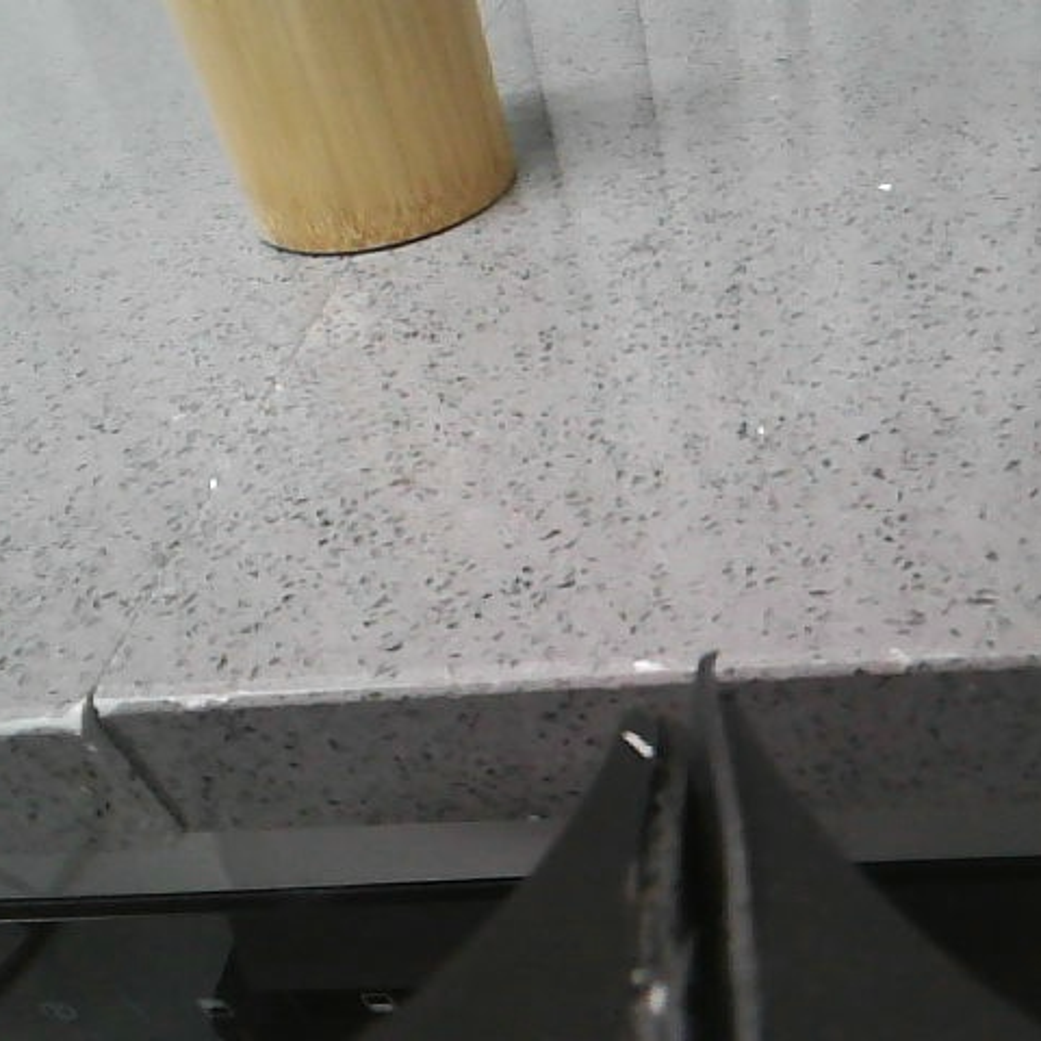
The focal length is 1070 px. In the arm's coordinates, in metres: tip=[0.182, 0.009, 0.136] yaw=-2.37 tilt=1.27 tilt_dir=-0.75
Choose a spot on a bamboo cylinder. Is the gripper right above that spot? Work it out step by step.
Bamboo cylinder: at (343, 111)
Where the gripper would land: (724, 931)
Error right in the image ~ -0.085 m
Error up in the image ~ 0.208 m
Image right, in the arm's axes = (cos(yaw), sin(yaw)) = (cos(-2.37), sin(-2.37)) = (-0.717, -0.697)
Image up, in the arm's axes = (-sin(yaw), cos(yaw)) = (0.697, -0.717)
Move = error right * image right + error up * image up = -0.085 * (-0.717, -0.697) + 0.208 * (0.697, -0.717) = (0.206, -0.090) m
New position = tip + move = (0.182, 0.009) + (0.206, -0.090) = (0.388, -0.081) m
Length of the move = sqrt(0.206**2 + (-0.090)**2) = 0.225 m
Lined up (within 0.02 m)? 0.225 >= 0.02, so no
